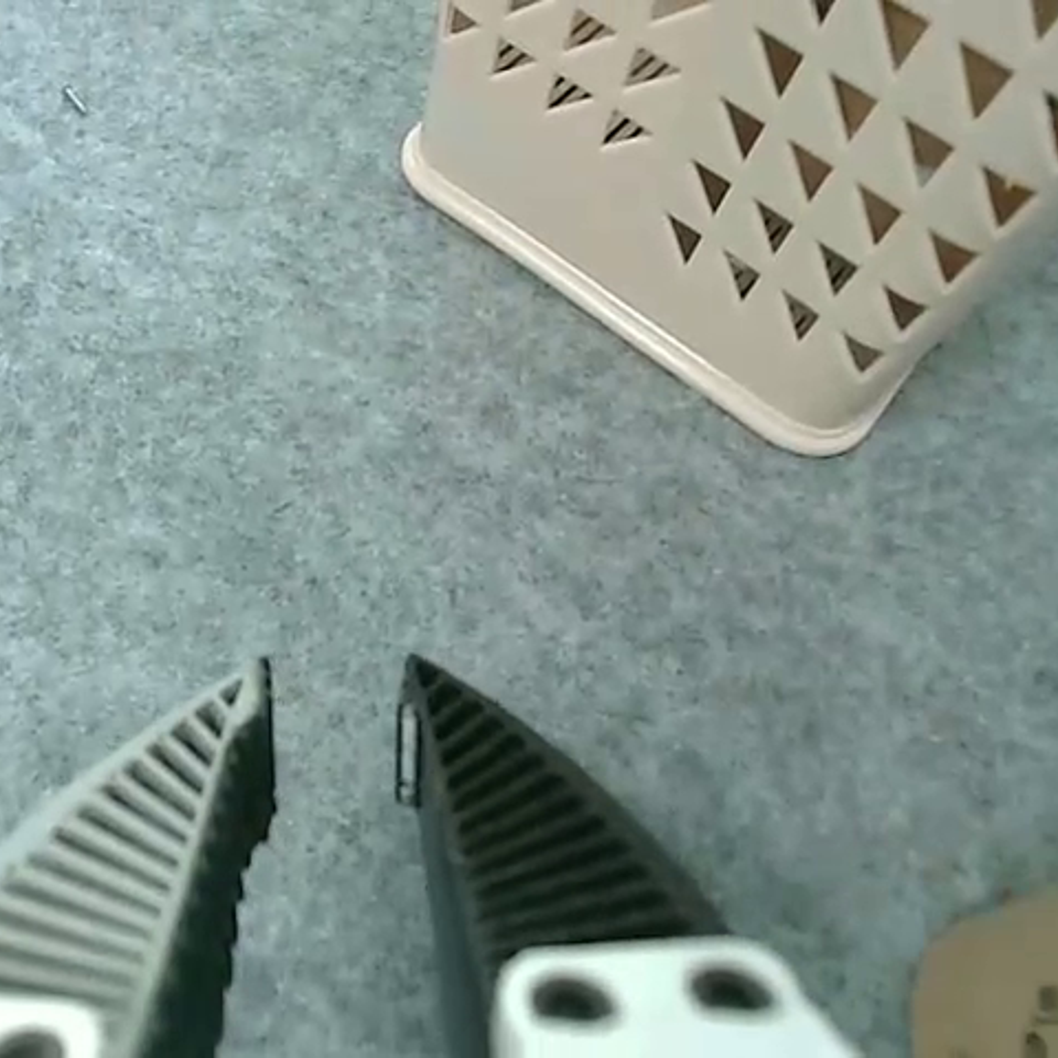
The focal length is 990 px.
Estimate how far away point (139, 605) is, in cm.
21.5
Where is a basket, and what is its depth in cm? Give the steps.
Position in the image: (743, 199)
Opposite edges: (468, 228), (1037, 228)
Apparent size = 1037 - 468 = 569 px
Physical size ≈ 13.4 cm
Depth = focal length × physical size / apparent size = 990 × 13.4 / 569 = 23.3 cm
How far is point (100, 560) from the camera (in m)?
0.219
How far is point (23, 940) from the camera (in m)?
0.083
